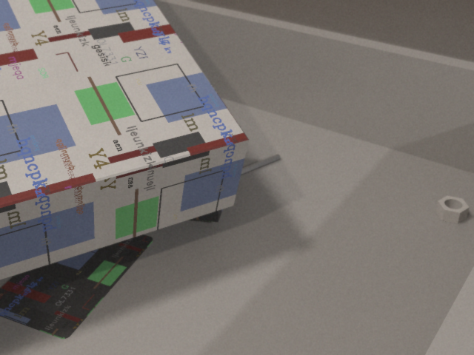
Operator: How far away does the nut at pixel (452, 209) sit from the point where this was shot?
Robot: 0.383 m
Operator: I want to know how far the card at pixel (68, 288) is from the camera.
Robot: 0.338 m
Operator: What is the distance between the camera and the point at (158, 306)?
Robot: 0.327 m
Operator: In this image, which is closer: the point at (20, 115) or the point at (355, 248)?
Robot: the point at (20, 115)
Operator: Can you tell how far the point at (126, 85) is from the camera?
Robot: 0.328 m
Operator: Find the distance between the card at pixel (68, 288) and the point at (20, 115).
Robot: 0.096 m
Operator: Could you check if the point at (147, 179) is closer to the camera than 0.1 m?
Robot: no
Operator: Which is farther from the spot the photo was taken from, the point at (16, 164) or the point at (52, 288)?
Robot: the point at (52, 288)
